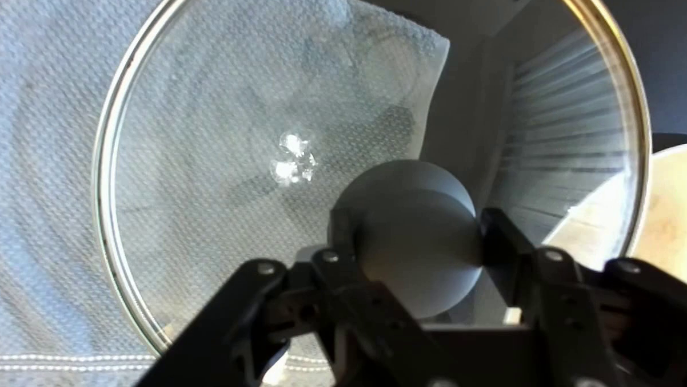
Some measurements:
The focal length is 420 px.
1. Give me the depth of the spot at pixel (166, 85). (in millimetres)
263
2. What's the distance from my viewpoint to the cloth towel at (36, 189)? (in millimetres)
269
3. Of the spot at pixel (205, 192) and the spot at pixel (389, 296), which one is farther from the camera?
spot at pixel (205, 192)
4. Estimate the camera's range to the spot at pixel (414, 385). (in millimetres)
71
